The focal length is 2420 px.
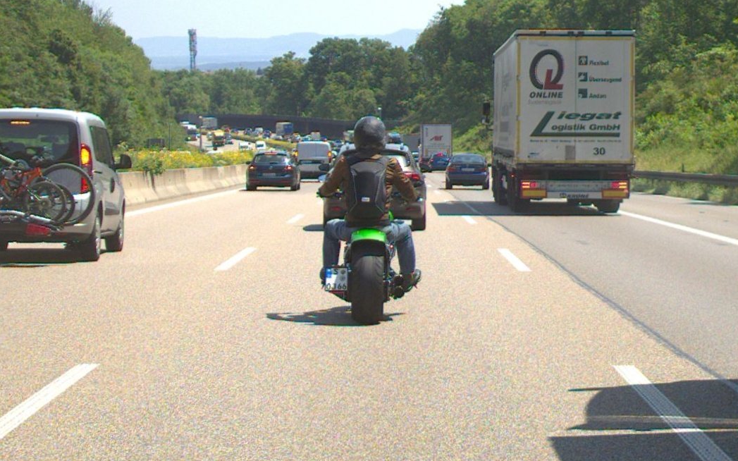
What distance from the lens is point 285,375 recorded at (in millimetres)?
15112

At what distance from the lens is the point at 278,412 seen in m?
13.0

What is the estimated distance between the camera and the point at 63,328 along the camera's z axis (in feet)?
62.1

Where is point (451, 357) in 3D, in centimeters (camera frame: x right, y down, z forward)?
(56, 85, 1638)

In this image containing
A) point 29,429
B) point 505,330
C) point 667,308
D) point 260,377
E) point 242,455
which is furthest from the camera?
point 667,308

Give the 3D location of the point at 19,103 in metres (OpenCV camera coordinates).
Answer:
(-4.06, -1.46, 28.14)

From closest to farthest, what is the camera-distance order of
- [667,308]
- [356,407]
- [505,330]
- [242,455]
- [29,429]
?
[242,455], [29,429], [356,407], [505,330], [667,308]

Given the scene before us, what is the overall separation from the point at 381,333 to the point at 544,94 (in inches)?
1304

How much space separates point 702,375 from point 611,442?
144 inches

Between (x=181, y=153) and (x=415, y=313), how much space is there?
1788 inches

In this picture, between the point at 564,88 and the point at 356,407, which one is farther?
the point at 564,88

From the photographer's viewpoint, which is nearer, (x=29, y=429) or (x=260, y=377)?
(x=29, y=429)

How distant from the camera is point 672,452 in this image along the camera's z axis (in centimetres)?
1151

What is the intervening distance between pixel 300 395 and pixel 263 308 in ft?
22.2

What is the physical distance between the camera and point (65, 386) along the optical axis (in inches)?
563

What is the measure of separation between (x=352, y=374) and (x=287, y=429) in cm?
286

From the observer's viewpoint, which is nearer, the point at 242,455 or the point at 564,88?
the point at 242,455

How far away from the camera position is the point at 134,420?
12.7m

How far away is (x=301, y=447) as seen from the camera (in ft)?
38.5

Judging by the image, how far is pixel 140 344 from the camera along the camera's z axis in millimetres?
17414

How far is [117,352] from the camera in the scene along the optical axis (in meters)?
16.6

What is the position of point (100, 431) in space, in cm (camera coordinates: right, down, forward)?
(-136, 100, 1227)

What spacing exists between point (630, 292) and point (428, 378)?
9160 millimetres
